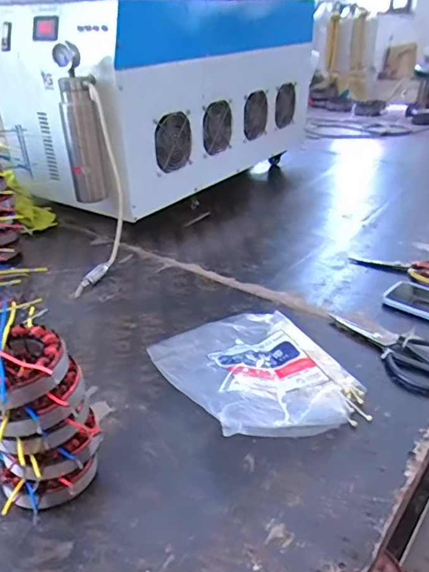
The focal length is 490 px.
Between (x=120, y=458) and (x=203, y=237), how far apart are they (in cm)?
58.0

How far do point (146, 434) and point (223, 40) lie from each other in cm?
87.6

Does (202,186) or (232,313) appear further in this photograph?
(202,186)

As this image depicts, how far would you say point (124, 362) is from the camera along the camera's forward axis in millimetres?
647

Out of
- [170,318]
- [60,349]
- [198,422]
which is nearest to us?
[60,349]

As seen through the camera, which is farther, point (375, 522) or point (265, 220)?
point (265, 220)

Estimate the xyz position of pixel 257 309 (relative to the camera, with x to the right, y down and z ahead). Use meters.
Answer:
(0.065, 0.036, 0.745)

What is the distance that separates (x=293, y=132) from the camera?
4.569ft

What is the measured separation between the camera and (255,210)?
1.17 meters

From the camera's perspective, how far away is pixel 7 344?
1.415 feet

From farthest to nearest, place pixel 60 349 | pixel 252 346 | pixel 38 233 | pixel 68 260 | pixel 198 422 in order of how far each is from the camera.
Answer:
pixel 38 233 > pixel 68 260 > pixel 252 346 > pixel 198 422 > pixel 60 349

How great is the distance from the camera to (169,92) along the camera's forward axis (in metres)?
0.95

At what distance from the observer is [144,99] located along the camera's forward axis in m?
0.90

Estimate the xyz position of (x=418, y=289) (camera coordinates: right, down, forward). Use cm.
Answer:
(32.4, 0.6, 77.8)

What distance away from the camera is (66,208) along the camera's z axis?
108.0 cm

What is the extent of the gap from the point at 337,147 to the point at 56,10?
1.17m

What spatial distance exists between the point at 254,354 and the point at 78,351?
0.24 m

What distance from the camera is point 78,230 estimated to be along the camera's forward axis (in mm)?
1028

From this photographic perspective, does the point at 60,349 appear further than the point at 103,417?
No

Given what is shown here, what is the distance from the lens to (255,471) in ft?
1.60

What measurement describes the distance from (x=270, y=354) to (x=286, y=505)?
21.1 centimetres

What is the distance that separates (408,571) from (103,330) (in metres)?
0.75

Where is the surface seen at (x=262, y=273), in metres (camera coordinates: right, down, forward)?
(0.085, -0.022, 0.857)
